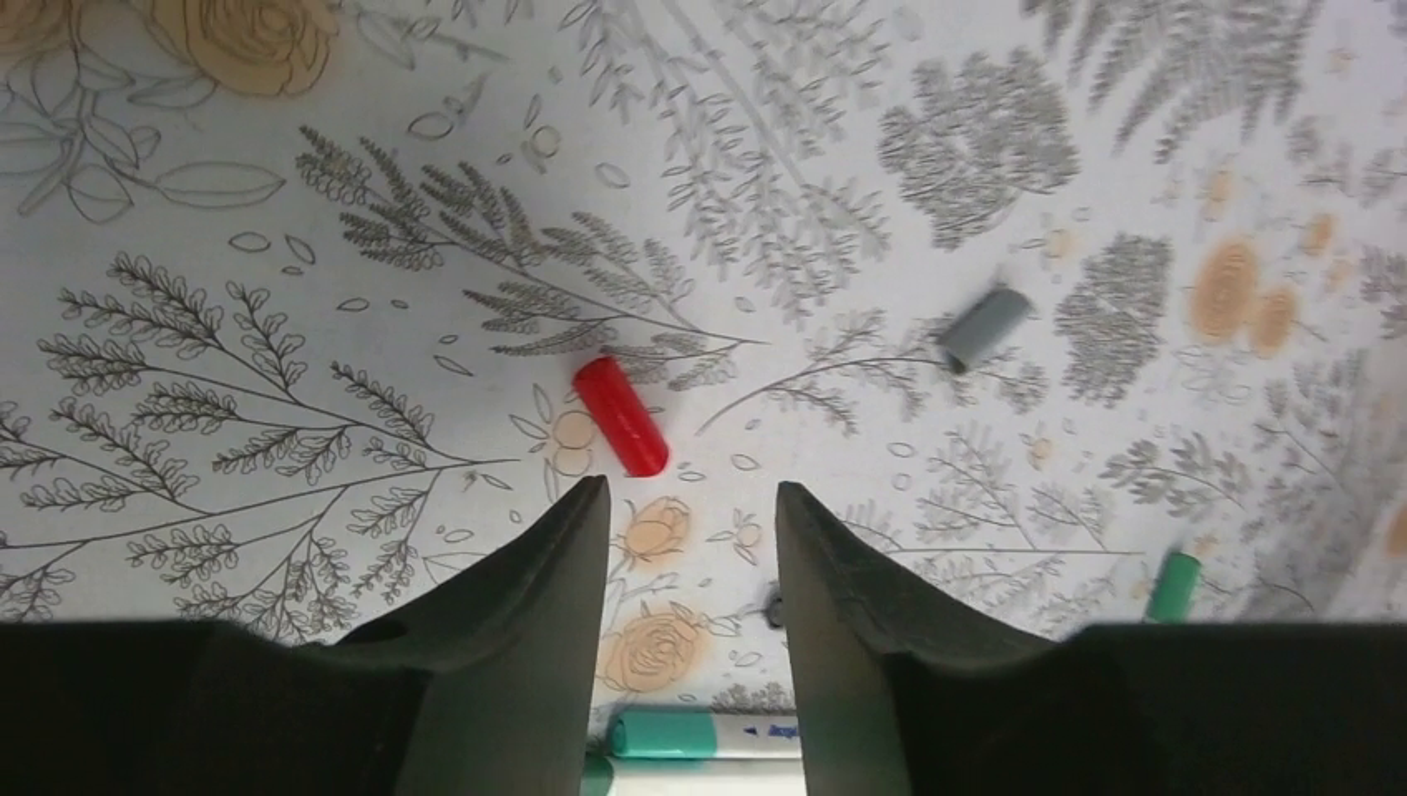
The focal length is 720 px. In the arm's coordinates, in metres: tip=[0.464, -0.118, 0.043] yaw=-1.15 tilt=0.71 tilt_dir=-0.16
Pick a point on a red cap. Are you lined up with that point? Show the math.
Red cap: pixel (621, 415)
Where the gripper would land if lowered straight down: (642, 446)
Gap right in the picture ≈ -0.004 m
Gap up in the picture ≈ 0.008 m
Picture right, in the arm's axes = (cos(yaw), sin(yaw)) = (cos(-1.15), sin(-1.15)) = (0.408, -0.913)
Picture up, in the arm's axes = (-sin(yaw), cos(yaw)) = (0.913, 0.408)
Move = gap right · picture right + gap up · picture up = -0.004 · (0.408, -0.913) + 0.008 · (0.913, 0.408) = (0.006, 0.007) m
Goal = tip + move = (0.464, -0.118) + (0.006, 0.007) = (0.470, -0.111) m
Length of the move = √(0.006² + 0.007²) = 0.009 m
Lined up (within 0.02 m)? 0.009 < 0.02, so yes
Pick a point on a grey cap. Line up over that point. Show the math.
Grey cap: pixel (986, 325)
Where the gripper would land if lowered straight down: (642, 446)
Gap right in the picture ≈ 0.112 m
Gap up in the picture ≈ 0.022 m
Picture right, in the arm's axes = (cos(yaw), sin(yaw)) = (cos(-1.15), sin(-1.15)) = (0.408, -0.913)
Picture up, in the arm's axes = (-sin(yaw), cos(yaw)) = (0.913, 0.408)
Move = gap right · picture right + gap up · picture up = 0.112 · (0.408, -0.913) + 0.022 · (0.913, 0.408) = (0.066, -0.093) m
Goal = tip + move = (0.464, -0.118) + (0.066, -0.093) = (0.530, -0.211) m
Length of the move = √(0.066² + (-0.093)²) = 0.114 m
Already lined up (within 0.02 m)? 0.114 ≥ 0.02, so no
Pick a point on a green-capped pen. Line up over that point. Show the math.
Green-capped pen: pixel (664, 732)
Where the gripper would land if lowered straight down: (642, 446)
Gap right in the picture ≈ 0.005 m
Gap up in the picture ≈ -0.090 m
Picture right, in the arm's axes = (cos(yaw), sin(yaw)) = (cos(-1.15), sin(-1.15)) = (0.408, -0.913)
Picture up, in the arm's axes = (-sin(yaw), cos(yaw)) = (0.913, 0.408)
Move = gap right · picture right + gap up · picture up = 0.005 · (0.408, -0.913) + (-0.090) · (0.913, 0.408) = (-0.080, -0.041) m
Goal = tip + move = (0.464, -0.118) + (-0.080, -0.041) = (0.384, -0.159) m
Length of the move = √((-0.080)² + (-0.041)²) = 0.090 m
Already lined up (within 0.02 m)? 0.090 ≥ 0.02, so no
